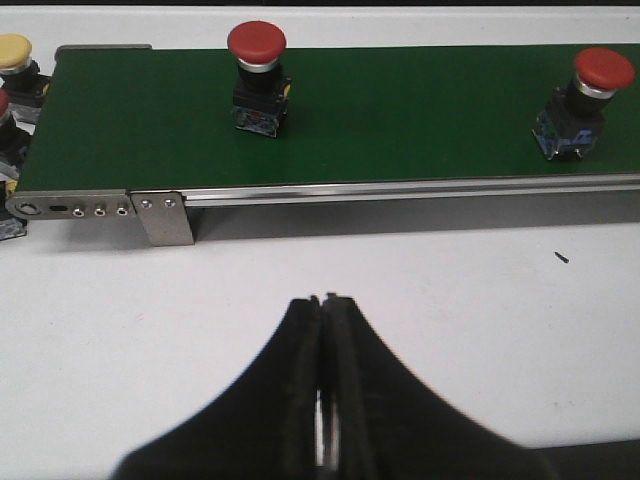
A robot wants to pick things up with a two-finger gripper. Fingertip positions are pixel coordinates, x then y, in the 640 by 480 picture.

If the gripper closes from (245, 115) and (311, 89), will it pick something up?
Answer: No

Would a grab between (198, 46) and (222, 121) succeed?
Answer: No

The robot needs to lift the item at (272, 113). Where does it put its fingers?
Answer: [[218, 66], [300, 81]]

